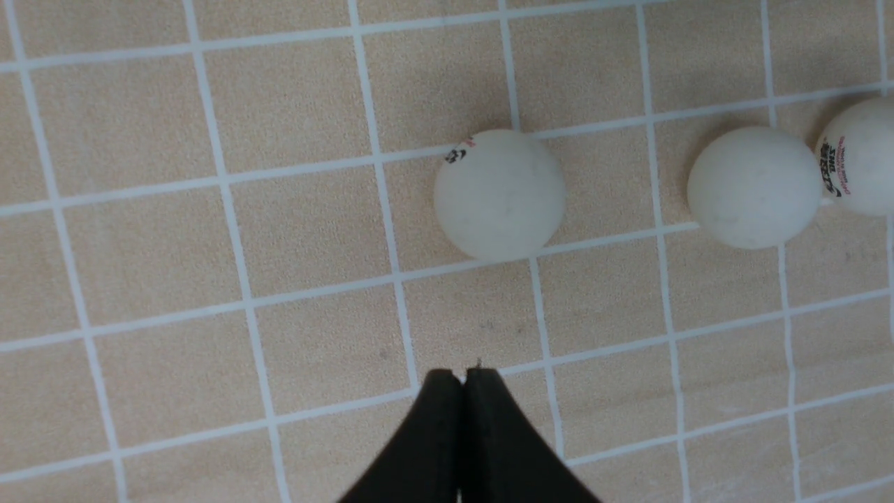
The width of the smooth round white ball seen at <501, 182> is 1.5 inches.
